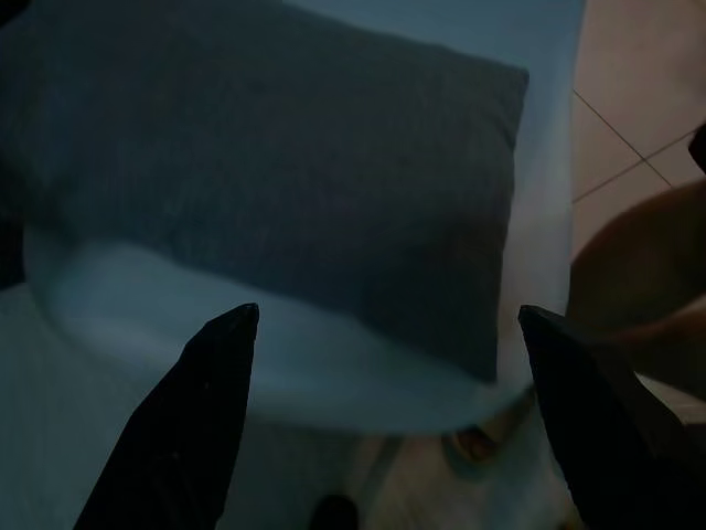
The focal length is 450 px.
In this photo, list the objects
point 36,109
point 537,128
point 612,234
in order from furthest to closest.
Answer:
point 612,234 → point 537,128 → point 36,109

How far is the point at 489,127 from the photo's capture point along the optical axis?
12.30 inches

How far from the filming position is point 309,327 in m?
0.321

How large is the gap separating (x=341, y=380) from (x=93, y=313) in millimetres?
190

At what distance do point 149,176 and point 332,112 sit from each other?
113mm

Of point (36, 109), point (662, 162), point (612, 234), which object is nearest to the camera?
point (36, 109)

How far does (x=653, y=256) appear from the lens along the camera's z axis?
414 millimetres

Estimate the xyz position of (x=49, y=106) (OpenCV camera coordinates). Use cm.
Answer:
(-17.1, -8.6, 25.0)

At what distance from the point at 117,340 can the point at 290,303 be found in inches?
5.34

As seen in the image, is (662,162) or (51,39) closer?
(51,39)

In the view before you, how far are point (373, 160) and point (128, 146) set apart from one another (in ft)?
0.455

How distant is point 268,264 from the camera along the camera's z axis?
26.4 cm

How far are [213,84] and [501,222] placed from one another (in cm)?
19.6

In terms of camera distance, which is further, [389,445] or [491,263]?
[389,445]

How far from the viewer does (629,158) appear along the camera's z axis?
3.431 feet

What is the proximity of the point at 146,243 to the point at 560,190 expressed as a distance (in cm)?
30.9

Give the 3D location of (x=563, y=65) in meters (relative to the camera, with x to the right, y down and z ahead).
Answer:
(0.187, -0.174, 0.398)

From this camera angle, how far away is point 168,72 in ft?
0.858

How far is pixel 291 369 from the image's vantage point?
1.055ft

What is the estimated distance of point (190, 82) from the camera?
0.859 ft

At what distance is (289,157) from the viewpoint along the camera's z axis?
0.844ft

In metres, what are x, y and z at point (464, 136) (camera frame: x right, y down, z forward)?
(0.073, -0.081, 0.294)

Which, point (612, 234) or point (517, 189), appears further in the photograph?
point (612, 234)
